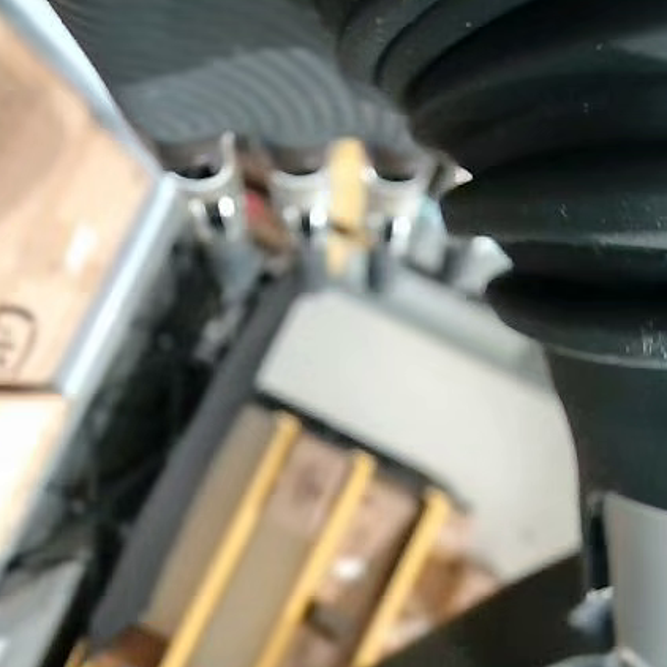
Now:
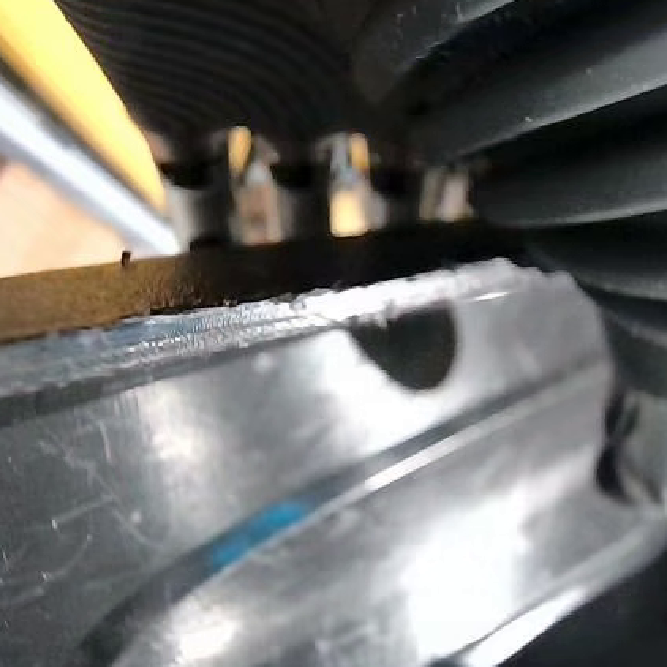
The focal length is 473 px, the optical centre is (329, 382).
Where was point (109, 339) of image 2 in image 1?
moved
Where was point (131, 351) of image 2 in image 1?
moved
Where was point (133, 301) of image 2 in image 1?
moved
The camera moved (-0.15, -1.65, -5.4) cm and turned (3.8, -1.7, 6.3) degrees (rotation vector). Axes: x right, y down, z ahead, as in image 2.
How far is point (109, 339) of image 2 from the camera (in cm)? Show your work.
In image 1: it moved, so can't triangulate
Depth ≈ 4.6 cm
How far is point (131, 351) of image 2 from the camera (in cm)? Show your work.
In image 1: it moved, so can't triangulate
Depth ≈ 4.8 cm
